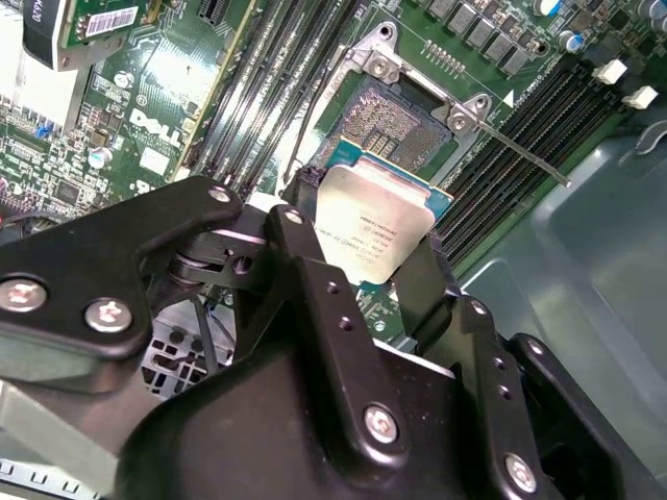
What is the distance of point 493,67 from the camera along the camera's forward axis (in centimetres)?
18.5

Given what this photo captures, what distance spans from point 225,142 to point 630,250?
188mm

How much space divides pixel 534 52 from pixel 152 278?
18.3 centimetres

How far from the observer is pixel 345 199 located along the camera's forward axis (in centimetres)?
14.2

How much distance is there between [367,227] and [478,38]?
9.8cm

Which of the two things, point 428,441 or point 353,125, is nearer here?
point 428,441

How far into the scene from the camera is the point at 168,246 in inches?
3.39

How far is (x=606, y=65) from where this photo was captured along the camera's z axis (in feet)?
0.555

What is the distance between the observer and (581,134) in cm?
19.8

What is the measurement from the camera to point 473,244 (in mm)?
238

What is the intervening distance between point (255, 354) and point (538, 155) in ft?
0.618

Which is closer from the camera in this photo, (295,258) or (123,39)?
(295,258)

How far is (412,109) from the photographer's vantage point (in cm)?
19.4

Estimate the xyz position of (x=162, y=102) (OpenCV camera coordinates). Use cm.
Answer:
(-8.3, -7.1, 19.9)

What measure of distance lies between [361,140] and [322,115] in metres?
0.023

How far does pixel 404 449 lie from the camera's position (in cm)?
6.1

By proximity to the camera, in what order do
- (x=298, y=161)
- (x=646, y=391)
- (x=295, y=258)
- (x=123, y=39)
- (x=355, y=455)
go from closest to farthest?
(x=355, y=455), (x=295, y=258), (x=646, y=391), (x=123, y=39), (x=298, y=161)

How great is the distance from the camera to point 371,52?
0.594 feet

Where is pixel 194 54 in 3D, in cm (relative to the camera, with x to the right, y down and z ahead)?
(-6.3, -8.8, 18.7)

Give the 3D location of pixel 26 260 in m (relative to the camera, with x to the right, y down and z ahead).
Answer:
(-0.047, 0.002, 0.062)

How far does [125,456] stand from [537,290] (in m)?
0.193

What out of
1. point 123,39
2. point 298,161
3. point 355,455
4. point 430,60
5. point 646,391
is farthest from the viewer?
point 298,161
